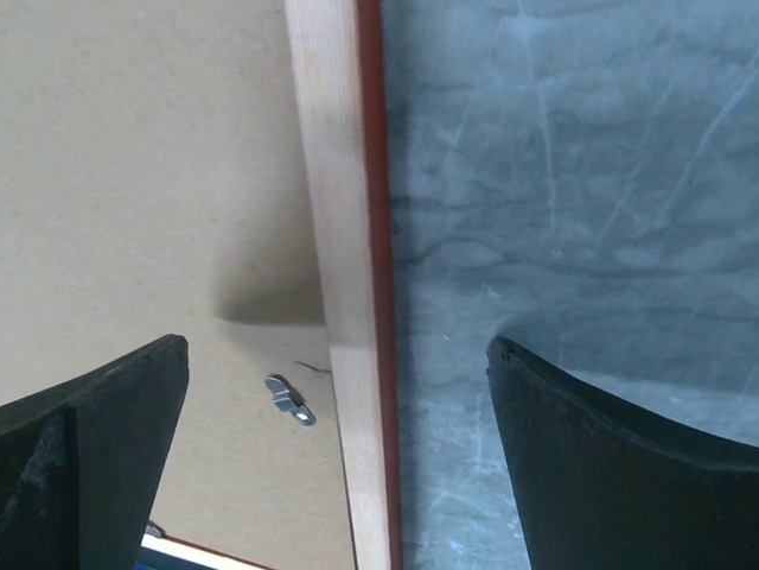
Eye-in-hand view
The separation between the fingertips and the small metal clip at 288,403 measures 45 mm.
